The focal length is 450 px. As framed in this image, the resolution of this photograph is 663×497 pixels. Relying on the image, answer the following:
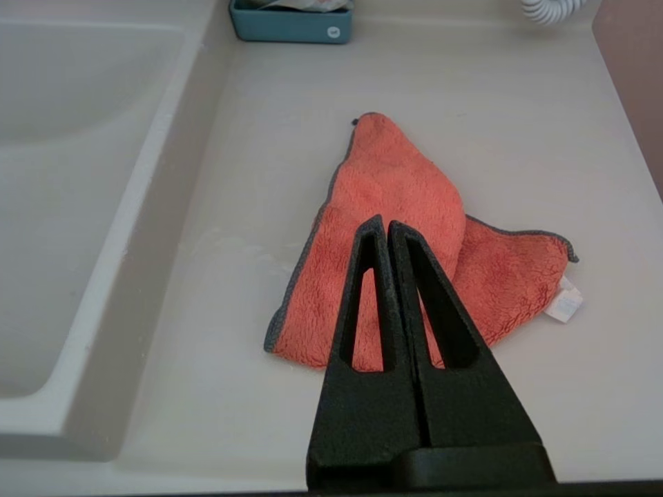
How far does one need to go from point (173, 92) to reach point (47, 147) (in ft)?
0.643

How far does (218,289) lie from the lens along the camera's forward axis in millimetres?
307

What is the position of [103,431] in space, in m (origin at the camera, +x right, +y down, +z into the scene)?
(-0.123, 0.099, 0.246)

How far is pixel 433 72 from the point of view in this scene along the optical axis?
0.391 m

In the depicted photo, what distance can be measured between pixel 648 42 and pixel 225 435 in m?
0.505

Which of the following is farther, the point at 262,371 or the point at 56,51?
the point at 56,51

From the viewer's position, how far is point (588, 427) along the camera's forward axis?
25.3 cm

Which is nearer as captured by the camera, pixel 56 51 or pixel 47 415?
pixel 47 415

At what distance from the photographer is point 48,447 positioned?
234 millimetres

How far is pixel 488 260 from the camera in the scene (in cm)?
28.3

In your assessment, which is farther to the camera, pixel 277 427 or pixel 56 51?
pixel 56 51

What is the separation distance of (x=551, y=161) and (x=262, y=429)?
0.290 metres

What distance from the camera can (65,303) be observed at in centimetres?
34.5

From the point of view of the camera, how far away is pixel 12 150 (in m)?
0.454

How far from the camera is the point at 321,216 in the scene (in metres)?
0.277

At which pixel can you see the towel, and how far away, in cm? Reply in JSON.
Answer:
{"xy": [391, 187], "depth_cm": 29.5}

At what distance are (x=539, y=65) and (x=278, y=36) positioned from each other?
0.781 feet

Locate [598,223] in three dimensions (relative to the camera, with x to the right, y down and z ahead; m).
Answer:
(0.199, -0.019, 0.318)
